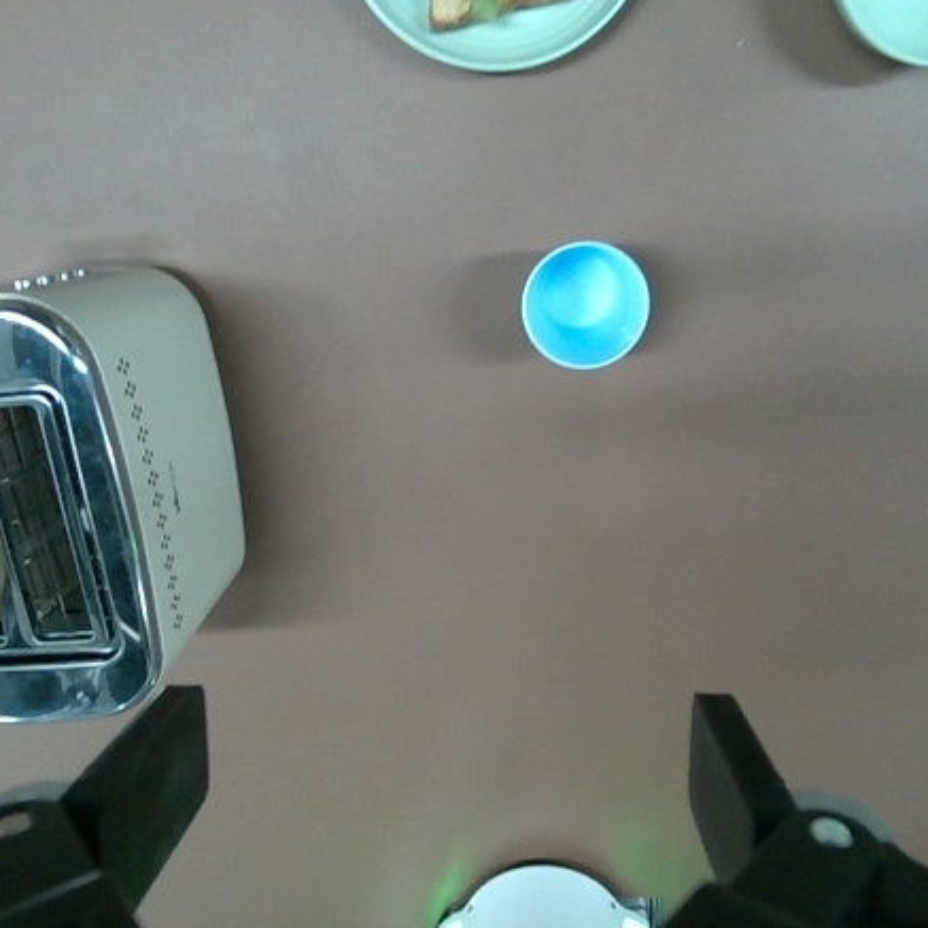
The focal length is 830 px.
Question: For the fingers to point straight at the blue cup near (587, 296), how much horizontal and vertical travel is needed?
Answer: Right by 69 millimetres; up by 117 millimetres

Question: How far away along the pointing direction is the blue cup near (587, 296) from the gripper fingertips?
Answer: 417 millimetres

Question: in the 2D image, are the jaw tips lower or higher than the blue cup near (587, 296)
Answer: Lower

